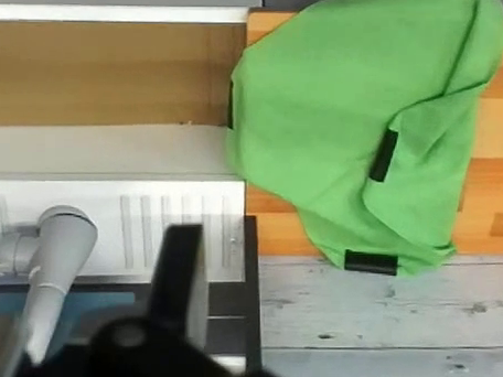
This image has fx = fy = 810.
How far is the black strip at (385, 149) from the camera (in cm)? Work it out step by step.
Physical size ≈ 4.8 cm
Edge pixels: (375, 181), (392, 130)
Size in the image = √((392 − 375)² + (181 − 130)²) = 54 px
Depth = focal length × physical size ÷ size in the image = 810 × 4.8 ÷ 54 = 72.0 cm
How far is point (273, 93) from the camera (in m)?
0.69
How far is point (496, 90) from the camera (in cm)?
70.0
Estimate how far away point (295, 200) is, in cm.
73.9
